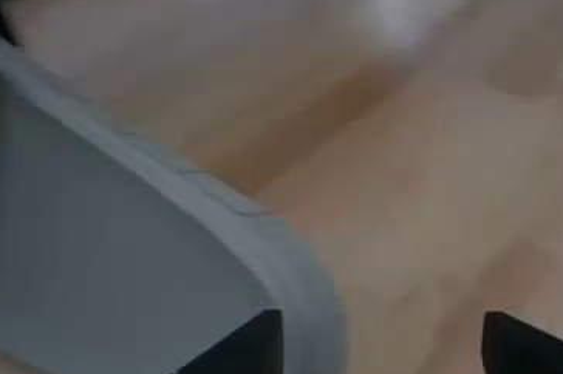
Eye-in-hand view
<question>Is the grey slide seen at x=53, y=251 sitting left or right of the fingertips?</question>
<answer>left</answer>
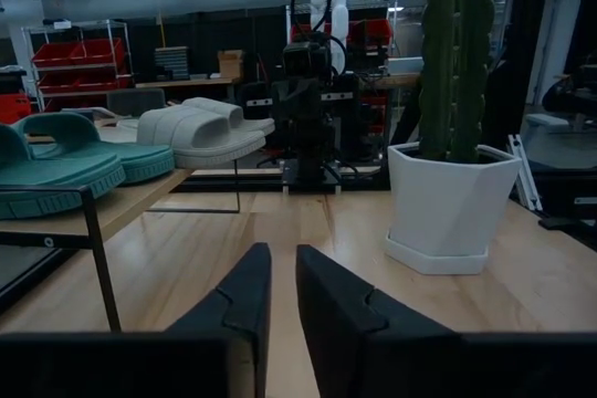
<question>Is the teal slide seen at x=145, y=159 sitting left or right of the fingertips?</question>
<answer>left</answer>
